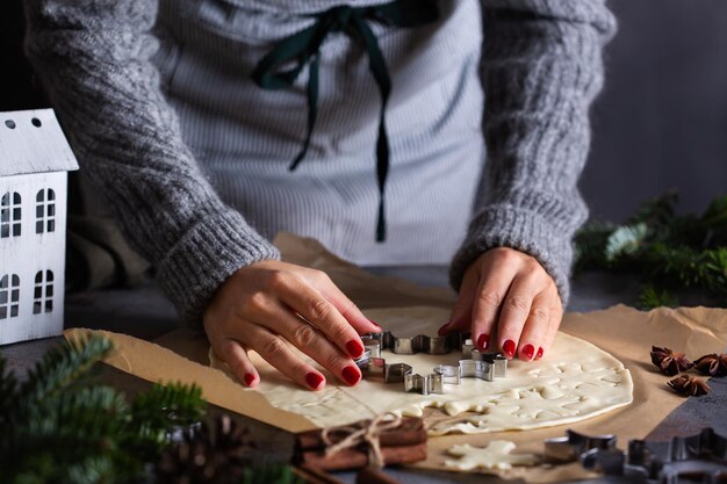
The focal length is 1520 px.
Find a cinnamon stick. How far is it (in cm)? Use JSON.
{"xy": [384, 440], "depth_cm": 96.4}
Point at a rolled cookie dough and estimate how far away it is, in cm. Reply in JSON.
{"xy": [468, 402], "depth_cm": 108.3}
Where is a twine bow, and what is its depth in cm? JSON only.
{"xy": [364, 436], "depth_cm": 95.5}
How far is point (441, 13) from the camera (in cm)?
151.2
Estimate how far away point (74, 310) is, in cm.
133.6
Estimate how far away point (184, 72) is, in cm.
148.8
